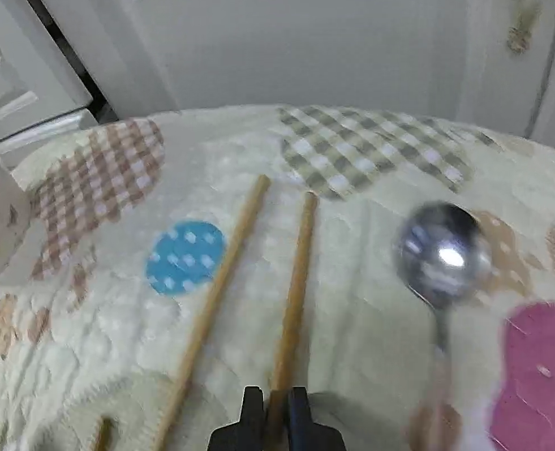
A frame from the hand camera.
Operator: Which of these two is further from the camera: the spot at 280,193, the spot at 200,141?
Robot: The spot at 200,141
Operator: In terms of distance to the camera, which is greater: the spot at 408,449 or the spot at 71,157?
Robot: The spot at 71,157
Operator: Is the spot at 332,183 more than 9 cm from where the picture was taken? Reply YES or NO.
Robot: YES
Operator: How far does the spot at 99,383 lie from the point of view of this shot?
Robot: About 13.3 cm
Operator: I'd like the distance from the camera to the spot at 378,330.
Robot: About 12.6 cm
